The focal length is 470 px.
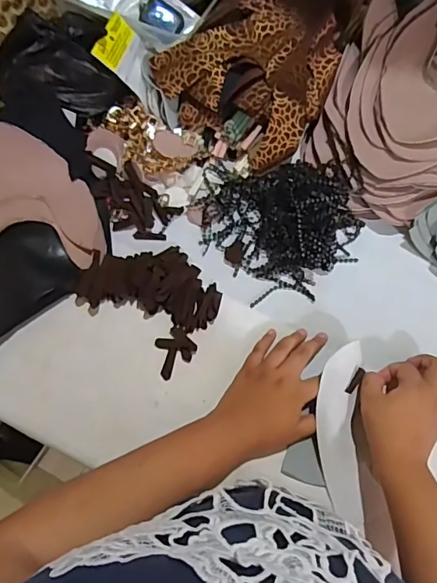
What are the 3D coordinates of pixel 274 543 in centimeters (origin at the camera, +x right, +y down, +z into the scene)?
(3.2, 14.2, 25.3)

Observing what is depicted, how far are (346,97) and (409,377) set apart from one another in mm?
334

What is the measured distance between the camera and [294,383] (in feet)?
1.52

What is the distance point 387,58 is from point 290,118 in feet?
0.46

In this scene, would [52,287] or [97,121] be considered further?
[97,121]

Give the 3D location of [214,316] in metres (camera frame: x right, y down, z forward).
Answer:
(-0.004, 0.029, 0.511)

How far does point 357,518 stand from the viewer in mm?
434

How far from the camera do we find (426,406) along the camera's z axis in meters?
0.43

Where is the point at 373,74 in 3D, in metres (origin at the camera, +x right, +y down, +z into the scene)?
(0.180, -0.250, 0.565)

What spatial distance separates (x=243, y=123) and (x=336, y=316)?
24.7 centimetres

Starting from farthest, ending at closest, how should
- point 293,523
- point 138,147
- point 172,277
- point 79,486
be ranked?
point 138,147 > point 172,277 > point 79,486 > point 293,523

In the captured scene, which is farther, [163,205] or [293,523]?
[163,205]

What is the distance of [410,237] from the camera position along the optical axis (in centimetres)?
53.6

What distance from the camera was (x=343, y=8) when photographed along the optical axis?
25.00 inches

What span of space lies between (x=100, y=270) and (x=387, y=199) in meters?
0.33

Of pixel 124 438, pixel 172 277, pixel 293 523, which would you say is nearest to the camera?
pixel 293 523

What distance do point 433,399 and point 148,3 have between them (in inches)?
22.19

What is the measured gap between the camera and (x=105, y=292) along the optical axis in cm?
51.1

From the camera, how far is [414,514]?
36.8 cm

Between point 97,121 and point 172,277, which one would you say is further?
point 97,121

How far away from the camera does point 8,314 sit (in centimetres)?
50.1

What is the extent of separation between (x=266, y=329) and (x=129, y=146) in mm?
263

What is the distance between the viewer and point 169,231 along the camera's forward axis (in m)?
0.55
